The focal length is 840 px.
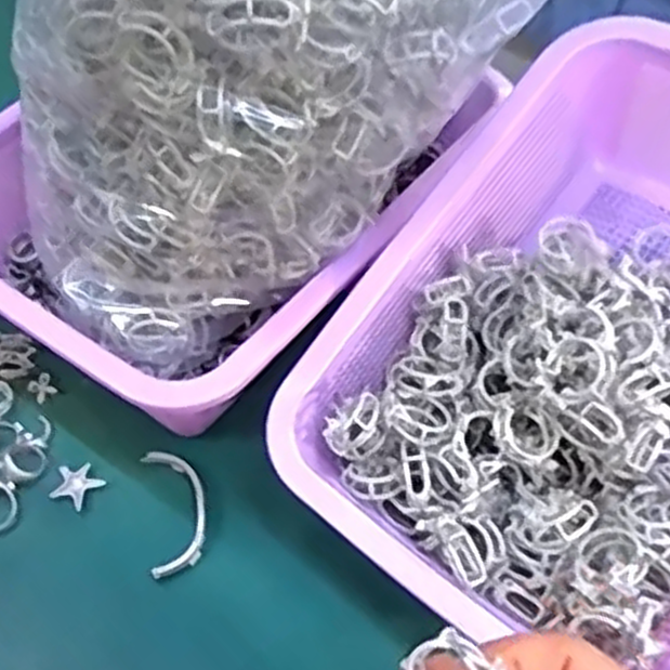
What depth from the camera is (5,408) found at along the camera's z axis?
0.420 m

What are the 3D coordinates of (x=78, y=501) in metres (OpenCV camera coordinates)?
(-0.125, 0.081, 0.393)

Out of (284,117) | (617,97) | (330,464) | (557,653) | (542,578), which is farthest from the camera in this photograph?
(617,97)

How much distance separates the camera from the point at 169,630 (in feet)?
1.178

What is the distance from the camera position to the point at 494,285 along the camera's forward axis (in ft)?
1.277

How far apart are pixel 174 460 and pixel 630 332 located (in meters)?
0.213

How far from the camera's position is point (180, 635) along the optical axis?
35.7 centimetres

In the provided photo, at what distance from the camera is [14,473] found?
0.393 m

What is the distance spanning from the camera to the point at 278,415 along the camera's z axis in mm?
362

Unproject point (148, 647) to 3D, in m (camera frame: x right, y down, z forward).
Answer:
(-0.081, 0.136, 0.354)

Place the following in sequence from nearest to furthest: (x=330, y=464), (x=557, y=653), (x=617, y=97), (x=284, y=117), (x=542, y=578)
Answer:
(x=557, y=653), (x=284, y=117), (x=542, y=578), (x=330, y=464), (x=617, y=97)

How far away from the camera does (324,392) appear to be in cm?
37.5

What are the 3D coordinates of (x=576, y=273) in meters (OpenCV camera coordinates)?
(0.102, -0.026, 0.382)

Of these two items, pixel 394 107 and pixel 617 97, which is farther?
pixel 617 97

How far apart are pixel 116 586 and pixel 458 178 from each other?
241 millimetres

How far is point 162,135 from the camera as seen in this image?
31.1 cm

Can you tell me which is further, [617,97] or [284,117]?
[617,97]

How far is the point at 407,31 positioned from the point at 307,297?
11.9 centimetres

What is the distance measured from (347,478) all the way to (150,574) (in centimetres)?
10.0

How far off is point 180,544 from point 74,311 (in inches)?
4.82

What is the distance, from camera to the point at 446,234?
0.397 meters

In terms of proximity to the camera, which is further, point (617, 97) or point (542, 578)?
point (617, 97)

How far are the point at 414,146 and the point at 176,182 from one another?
0.105 m
